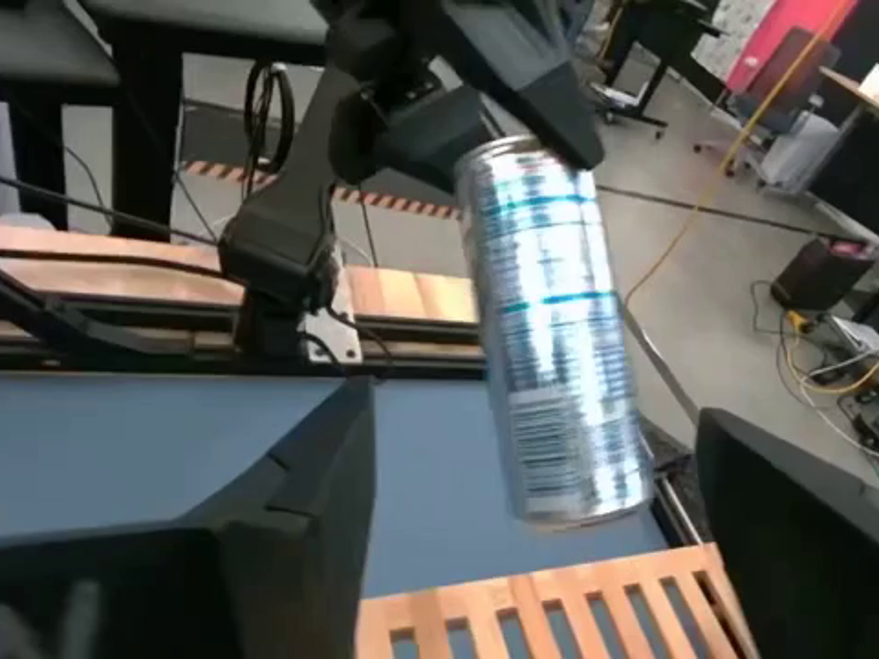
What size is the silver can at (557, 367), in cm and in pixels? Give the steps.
Actual size ~ 13.6 cm
Edges: (512, 138), (588, 523)
Size in pixels = sqrt((588 - 512)**2 + (523 - 138)**2) = 392 px
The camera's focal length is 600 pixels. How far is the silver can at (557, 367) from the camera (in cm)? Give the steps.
Distance from the camera = focal length * actual size / size in pixels = 600 * 13.6 / 392 = 20.8 cm
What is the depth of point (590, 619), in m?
0.306
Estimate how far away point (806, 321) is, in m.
3.093
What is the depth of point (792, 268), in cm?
320.1
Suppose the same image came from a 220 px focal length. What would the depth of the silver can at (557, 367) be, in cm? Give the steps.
Distance from the camera = focal length * actual size / size in pixels = 220 * 13.6 / 392 = 7.6 cm
